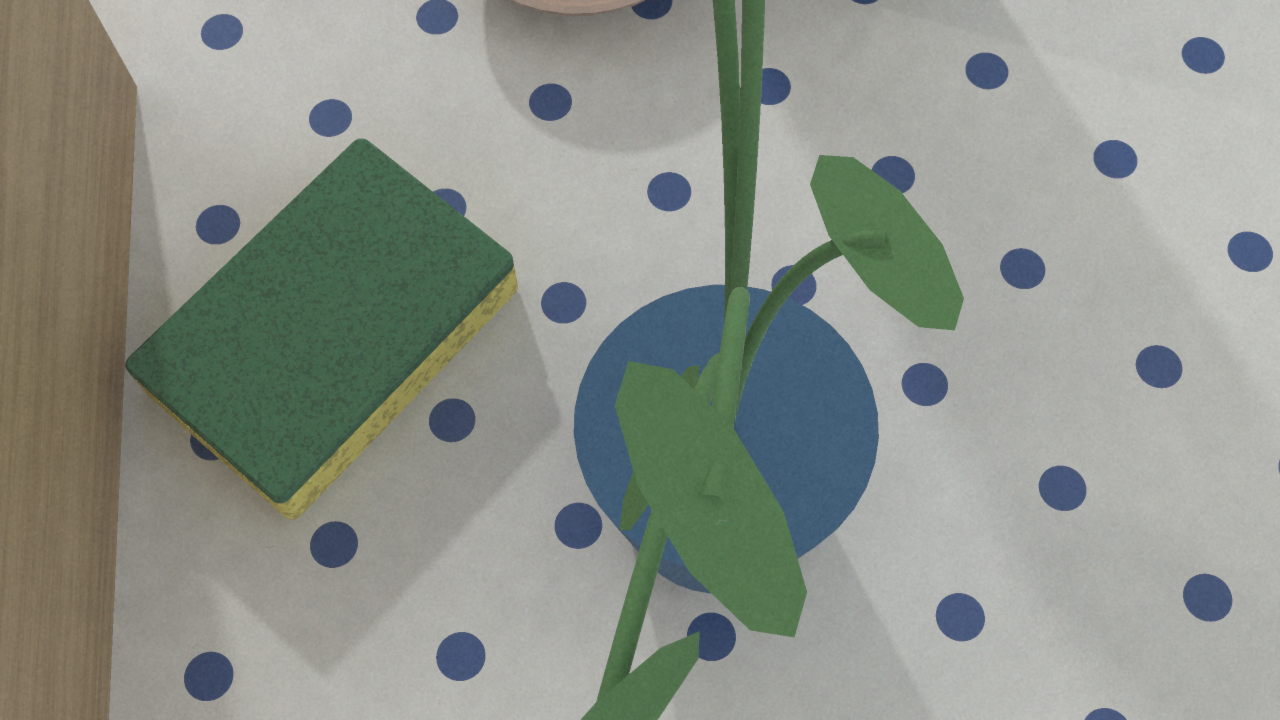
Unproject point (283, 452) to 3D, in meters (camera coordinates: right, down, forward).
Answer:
(-0.111, 0.029, 0.506)

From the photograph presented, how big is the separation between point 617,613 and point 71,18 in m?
0.254

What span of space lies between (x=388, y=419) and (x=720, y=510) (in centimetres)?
29.1

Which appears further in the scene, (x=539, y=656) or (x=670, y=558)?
(x=539, y=656)

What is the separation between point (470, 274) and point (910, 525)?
16.3cm

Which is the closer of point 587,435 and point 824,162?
point 824,162

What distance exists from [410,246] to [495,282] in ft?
0.100

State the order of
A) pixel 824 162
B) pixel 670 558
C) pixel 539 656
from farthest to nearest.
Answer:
pixel 539 656 > pixel 670 558 > pixel 824 162

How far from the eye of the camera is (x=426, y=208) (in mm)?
537

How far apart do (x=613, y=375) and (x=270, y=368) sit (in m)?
0.124

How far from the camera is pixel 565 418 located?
0.536 m

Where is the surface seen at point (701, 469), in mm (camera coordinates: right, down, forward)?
(10, 17, 256)

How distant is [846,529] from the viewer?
0.521 metres

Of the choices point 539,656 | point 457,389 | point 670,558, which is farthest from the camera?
point 457,389

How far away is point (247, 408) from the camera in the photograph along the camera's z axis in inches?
20.15

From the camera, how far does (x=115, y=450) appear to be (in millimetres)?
528

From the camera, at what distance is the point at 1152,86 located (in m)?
0.581

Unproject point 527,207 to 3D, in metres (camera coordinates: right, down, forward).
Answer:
(-0.039, -0.053, 0.565)

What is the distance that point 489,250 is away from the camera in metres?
0.532

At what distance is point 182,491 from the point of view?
528mm

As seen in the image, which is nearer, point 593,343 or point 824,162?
point 824,162

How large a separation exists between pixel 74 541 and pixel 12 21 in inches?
5.94

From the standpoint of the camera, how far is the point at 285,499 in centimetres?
50.4
